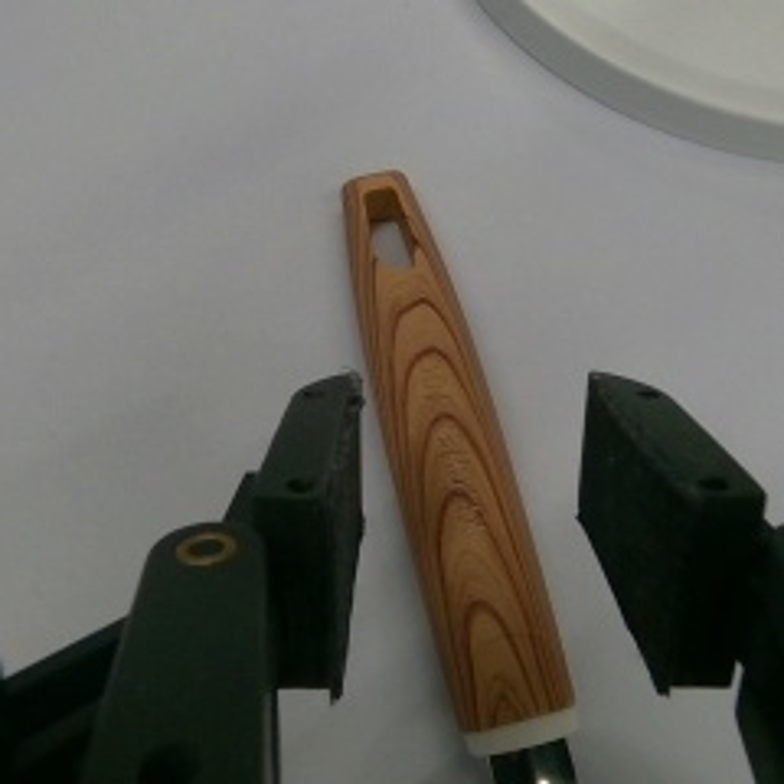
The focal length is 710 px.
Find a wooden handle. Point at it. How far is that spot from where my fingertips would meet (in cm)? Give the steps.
Where the fingertips would meet: pixel (459, 439), depth ≈ 11.4 cm
Wooden handle: pixel (449, 455), depth ≈ 13.2 cm
Ahead = object depth - fingertip depth = 13.2 - 11.4 = 1.8 cm
Right of the fingertips ≈ 0.0 cm
Down from the fingertips ≈ 0.4 cm
Straight-line distance = sqrt(ahead^2 + right^2 + down^2) = sqrt(1.8^2 + 0.0^2 + 0.4^2) = 1.8 cm
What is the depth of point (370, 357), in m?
0.15
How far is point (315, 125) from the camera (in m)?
0.18
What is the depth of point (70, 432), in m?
0.15
